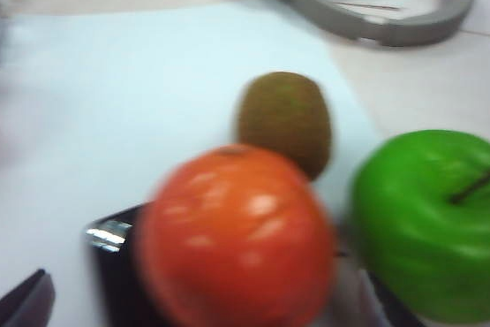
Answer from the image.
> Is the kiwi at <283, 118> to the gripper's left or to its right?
right
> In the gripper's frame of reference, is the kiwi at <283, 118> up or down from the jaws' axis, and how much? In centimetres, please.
down: 2.3 cm
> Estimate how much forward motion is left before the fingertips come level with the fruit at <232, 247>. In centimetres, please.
2.8 cm
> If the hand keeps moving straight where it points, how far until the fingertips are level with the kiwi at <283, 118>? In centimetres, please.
11.6 cm
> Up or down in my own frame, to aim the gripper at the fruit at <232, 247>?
down
